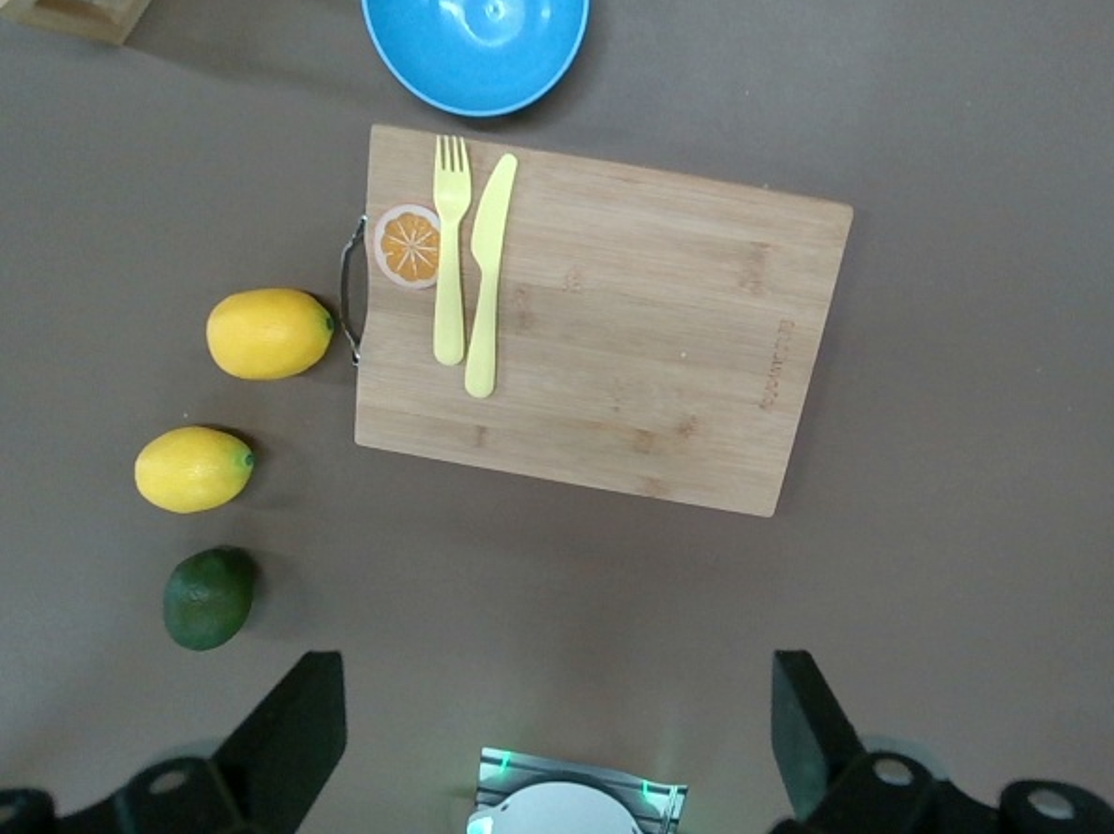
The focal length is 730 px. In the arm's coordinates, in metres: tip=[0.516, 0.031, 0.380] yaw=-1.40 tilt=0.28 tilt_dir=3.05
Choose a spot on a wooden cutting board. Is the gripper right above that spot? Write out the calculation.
Wooden cutting board: pixel (664, 298)
Where the gripper would land: (628, 297)
Gap right in the picture ≈ 0.025 m
Gap up in the picture ≈ -0.001 m
Picture right, in the arm's axes = (cos(yaw), sin(yaw)) = (cos(-1.40), sin(-1.40)) = (0.170, -0.985)
Picture up, in the arm's axes = (-sin(yaw), cos(yaw)) = (0.985, 0.170)
Move = gap right × picture right + gap up × picture up = 0.025 × (0.170, -0.985) + (-0.001) × (0.985, 0.170) = (0.003, -0.025) m
Target = tip + move = (0.516, 0.031) + (0.003, -0.025) = (0.519, 0.006) m
Distance to move = √(0.003² + (-0.025)²) = 0.025 m
Lined up (within 0.02 m)? 0.025 ≥ 0.02, so no
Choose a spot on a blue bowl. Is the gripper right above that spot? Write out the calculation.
Blue bowl: pixel (477, 17)
Where the gripper would land: (628, 297)
Gap right in the picture ≈ -0.097 m
Gap up in the picture ≈ 0.180 m
Picture right, in the arm's axes = (cos(yaw), sin(yaw)) = (cos(-1.40), sin(-1.40)) = (0.170, -0.985)
Picture up, in the arm's axes = (-sin(yaw), cos(yaw)) = (0.985, 0.170)
Move = gap right × picture right + gap up × picture up = -0.097 × (0.170, -0.985) + 0.180 × (0.985, 0.170) = (0.161, 0.126) m
Target = tip + move = (0.516, 0.031) + (0.161, 0.126) = (0.677, 0.157) m
Distance to move = √(0.161² + 0.126²) = 0.204 m
Lined up (within 0.02 m)? 0.204 ≥ 0.02, so no
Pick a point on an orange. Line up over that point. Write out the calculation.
Orange: pixel (406, 229)
Where the gripper would land: (628, 297)
Gap right in the picture ≈ -0.153 m
Gap up in the picture ≈ 0.049 m
Picture right, in the arm's axes = (cos(yaw), sin(yaw)) = (cos(-1.40), sin(-1.40)) = (0.170, -0.985)
Picture up, in the arm's axes = (-sin(yaw), cos(yaw)) = (0.985, 0.170)
Move = gap right × picture right + gap up × picture up = -0.153 × (0.170, -0.985) + 0.049 × (0.985, 0.170) = (0.022, 0.159) m
Target = tip + move = (0.516, 0.031) + (0.022, 0.159) = (0.538, 0.190) m
Distance to move = √(0.022² + 0.159²) = 0.161 m
Lined up before moving (within 0.02 m)? 0.161 ≥ 0.02, so no
